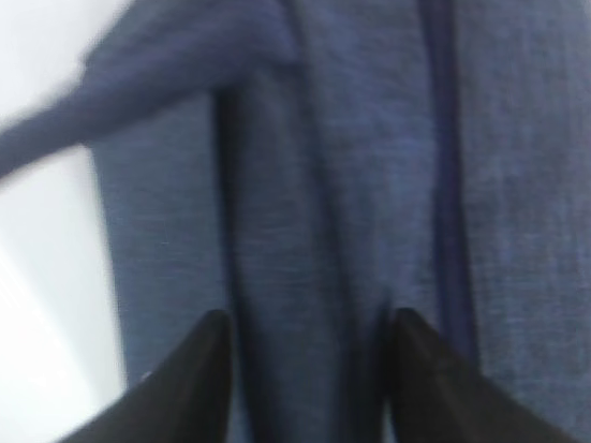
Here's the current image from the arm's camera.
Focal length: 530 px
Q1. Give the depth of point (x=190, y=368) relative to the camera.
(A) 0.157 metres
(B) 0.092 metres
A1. (B) 0.092 metres

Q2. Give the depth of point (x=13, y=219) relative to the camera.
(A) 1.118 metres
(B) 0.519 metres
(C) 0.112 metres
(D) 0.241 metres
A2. (D) 0.241 metres

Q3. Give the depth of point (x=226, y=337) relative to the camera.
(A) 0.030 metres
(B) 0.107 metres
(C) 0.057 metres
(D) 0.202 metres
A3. (B) 0.107 metres

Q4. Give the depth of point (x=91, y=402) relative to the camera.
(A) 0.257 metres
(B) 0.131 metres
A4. (A) 0.257 metres

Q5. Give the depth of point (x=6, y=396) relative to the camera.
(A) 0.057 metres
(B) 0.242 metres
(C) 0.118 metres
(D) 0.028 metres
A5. (B) 0.242 metres

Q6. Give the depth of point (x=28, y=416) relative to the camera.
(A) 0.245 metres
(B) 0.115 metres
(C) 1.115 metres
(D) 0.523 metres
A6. (A) 0.245 metres

